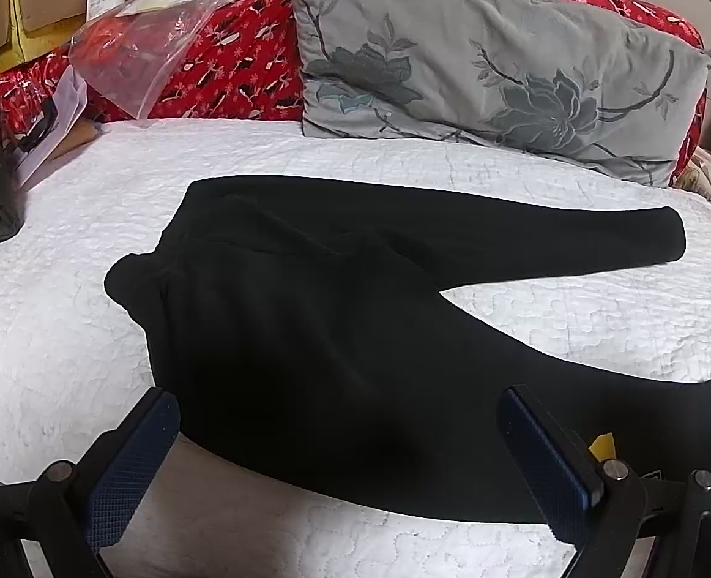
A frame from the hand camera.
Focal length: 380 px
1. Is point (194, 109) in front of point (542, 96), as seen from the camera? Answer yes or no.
no
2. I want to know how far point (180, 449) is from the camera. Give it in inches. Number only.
7.9
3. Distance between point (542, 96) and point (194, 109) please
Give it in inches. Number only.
23.3
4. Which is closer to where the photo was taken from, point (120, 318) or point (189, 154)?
point (120, 318)
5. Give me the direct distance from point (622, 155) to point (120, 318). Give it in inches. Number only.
26.9
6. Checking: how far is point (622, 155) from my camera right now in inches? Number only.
18.0
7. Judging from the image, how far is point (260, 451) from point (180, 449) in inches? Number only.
2.1
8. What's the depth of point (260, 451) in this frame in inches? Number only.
8.0
